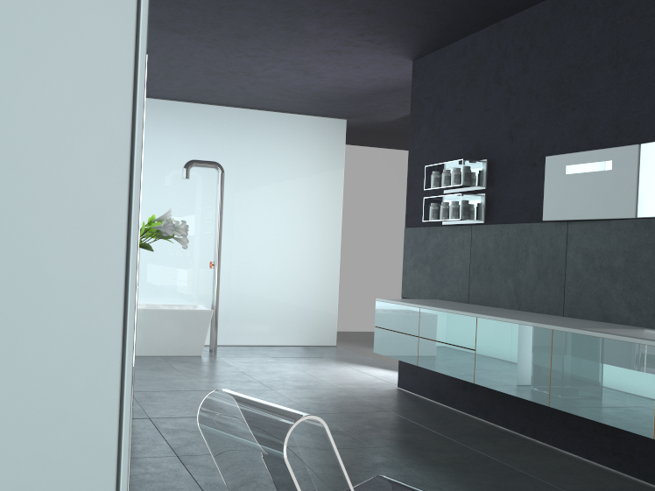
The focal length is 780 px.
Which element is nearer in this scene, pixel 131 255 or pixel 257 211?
pixel 131 255

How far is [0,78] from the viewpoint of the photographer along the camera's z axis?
4.79 feet

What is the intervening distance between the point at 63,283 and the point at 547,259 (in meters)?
5.63

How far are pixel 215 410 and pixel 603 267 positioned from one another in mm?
3771

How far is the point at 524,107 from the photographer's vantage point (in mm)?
7055

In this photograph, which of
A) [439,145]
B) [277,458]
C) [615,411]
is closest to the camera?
[277,458]

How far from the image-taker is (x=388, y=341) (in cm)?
766

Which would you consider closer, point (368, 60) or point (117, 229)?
point (117, 229)

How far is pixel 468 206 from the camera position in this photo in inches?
295

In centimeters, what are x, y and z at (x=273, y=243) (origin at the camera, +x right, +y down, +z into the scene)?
(-87, -3, 1249)

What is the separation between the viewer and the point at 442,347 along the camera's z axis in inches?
264

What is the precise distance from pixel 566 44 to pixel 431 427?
11.4 ft

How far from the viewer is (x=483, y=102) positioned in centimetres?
767

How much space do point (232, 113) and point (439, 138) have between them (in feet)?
15.6

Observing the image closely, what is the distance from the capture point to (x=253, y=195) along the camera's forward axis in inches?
486

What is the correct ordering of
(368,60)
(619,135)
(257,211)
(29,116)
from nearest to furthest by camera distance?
(29,116) < (619,135) < (368,60) < (257,211)

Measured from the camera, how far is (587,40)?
6.34m

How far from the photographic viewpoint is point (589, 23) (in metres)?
6.33

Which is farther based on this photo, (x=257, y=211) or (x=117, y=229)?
(x=257, y=211)

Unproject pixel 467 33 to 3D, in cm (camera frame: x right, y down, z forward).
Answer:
(140, -213, 792)

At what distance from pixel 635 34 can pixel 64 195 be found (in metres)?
5.37

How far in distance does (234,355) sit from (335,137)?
13.4ft

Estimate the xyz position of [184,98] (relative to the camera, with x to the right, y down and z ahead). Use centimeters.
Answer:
(-217, -223, 1174)
